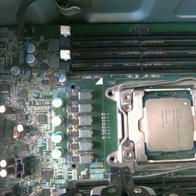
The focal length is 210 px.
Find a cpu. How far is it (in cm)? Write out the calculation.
Position in the image: (169, 122)
Opposite edges: (164, 98), (168, 151)
Size in the image = sqrt((168 - 164)^2 + (151 - 98)^2) = 53 px
True size: about 4.3 cm
Distance = focal length * true size / size in the image = 210 * 4.3 / 53 = 17.0 cm
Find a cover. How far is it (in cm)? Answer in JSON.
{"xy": [135, 126], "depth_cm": 17.1}
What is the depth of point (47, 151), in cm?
17.3
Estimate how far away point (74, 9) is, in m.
0.165
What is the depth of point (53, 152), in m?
0.166
